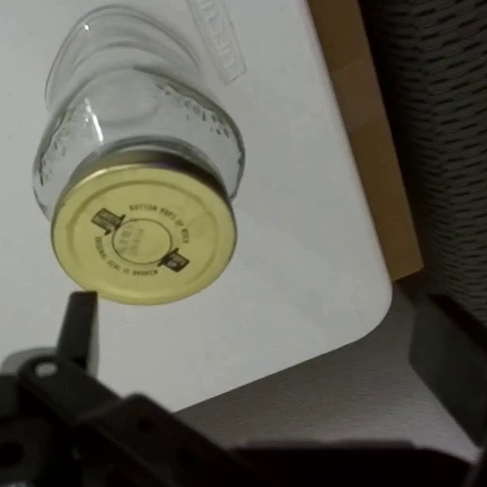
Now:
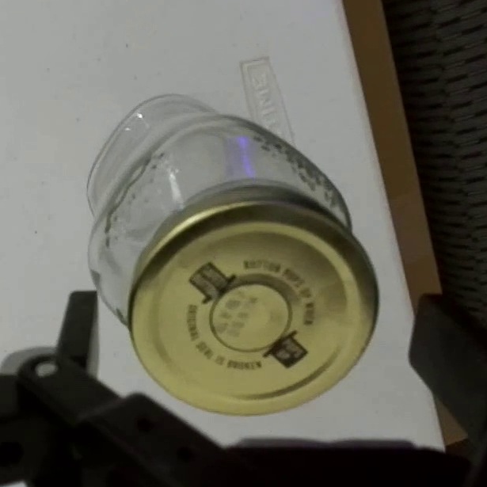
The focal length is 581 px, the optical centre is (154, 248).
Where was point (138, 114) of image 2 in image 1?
[85, 25]
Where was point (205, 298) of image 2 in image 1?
[106, 231]
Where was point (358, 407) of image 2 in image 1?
[310, 258]
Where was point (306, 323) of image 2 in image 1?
[184, 242]
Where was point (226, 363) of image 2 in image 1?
[131, 272]
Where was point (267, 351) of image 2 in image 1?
[159, 263]
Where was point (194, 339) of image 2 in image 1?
[104, 258]
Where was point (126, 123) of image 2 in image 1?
[75, 32]
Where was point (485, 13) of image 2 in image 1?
out of view
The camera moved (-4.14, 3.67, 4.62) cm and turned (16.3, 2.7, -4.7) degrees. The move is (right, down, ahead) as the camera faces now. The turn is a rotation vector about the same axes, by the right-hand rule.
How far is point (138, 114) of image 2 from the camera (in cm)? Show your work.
Same point in image 1: (85, 25)
Lens distortion: small
Without the rotation = (85, 25) rotated by (-16.3, -2.7, 4.7) degrees = (73, 194)
Shift in y = 194 - 114 = 80 px
Pixels from centre = 194 - 248 = -54 px
Depth = (focal length · move down - pixels from centre · move ahead) / shift = (581 · 3.67 - (-54) · 4.62) / 80 = (2132.27 - (-249.48)) / 80 = 2381.75 / 80 = 29.8 cm
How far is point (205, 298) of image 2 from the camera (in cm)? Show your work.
Same point in image 1: (106, 231)
Lens distortion: small
Without the rotation = (106, 231) rotated by (-16.3, -2.7, 4.7) degrees = (71, 395)
Shift in x = 71 - 205 = -134 px
Pixels from centre = 71 - 154 = -83 px
Depth = (focal length · move right - pixels from centre · move ahead) / shift = (581 · (-4.14) - (-83) · 4.62) / (-134) = (-2405.34 - (-383.46)) / (-134) = -2021.88 / (-134) = 15.1 cm
